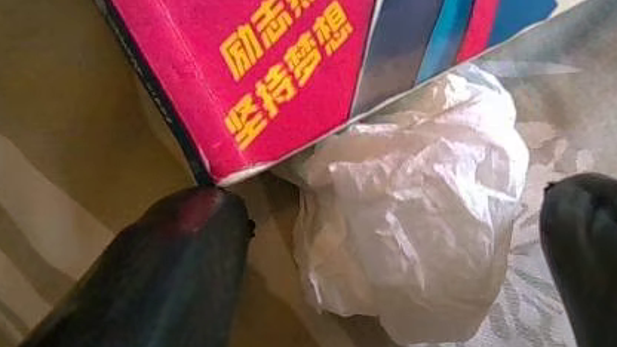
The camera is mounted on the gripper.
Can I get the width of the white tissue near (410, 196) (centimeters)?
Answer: around 3.7 centimeters
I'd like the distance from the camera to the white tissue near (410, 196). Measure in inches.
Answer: around 3.7 inches
